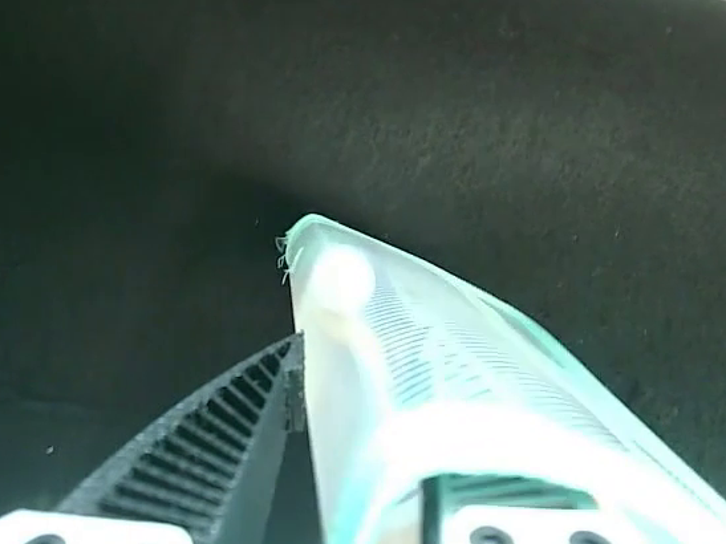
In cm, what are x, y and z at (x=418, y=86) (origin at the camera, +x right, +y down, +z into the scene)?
(2.2, -7.3, 23.5)

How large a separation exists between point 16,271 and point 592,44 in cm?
24.0

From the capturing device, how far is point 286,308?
0.233 m

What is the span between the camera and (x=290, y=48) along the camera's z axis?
0.232 meters

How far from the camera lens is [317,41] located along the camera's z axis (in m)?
0.232

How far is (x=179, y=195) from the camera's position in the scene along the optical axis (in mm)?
230

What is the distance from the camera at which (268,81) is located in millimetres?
231

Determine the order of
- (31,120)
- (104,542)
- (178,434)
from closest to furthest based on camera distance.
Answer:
(104,542) < (178,434) < (31,120)

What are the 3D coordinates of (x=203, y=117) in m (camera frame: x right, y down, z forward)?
(-0.061, -0.060, 0.230)

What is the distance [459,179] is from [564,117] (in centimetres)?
4.9

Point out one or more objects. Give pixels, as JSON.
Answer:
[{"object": "translucent pouch", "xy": [453, 386]}]

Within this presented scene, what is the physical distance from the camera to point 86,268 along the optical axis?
0.228 m

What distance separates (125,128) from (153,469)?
0.584 ft

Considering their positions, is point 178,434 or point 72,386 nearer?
point 178,434

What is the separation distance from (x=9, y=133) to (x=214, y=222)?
0.083 metres

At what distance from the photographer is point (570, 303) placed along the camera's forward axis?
9.49 inches

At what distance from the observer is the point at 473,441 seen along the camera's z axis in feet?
0.302
